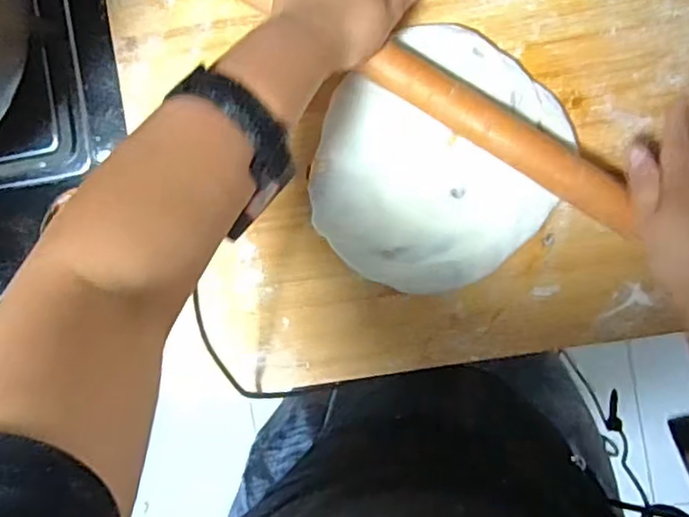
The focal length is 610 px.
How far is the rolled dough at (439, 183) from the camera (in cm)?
46.1
